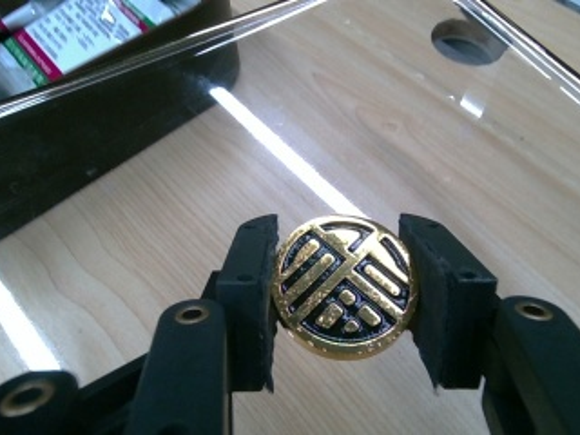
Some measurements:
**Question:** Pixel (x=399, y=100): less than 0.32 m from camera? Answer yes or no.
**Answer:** yes

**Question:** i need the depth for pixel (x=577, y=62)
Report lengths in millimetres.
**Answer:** 253

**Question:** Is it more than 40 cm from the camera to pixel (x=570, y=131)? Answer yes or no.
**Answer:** no

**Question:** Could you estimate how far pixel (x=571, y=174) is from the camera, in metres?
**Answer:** 0.213

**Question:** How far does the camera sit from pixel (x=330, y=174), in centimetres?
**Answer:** 21.7

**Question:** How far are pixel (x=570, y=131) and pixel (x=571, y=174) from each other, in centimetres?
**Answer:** 3.2

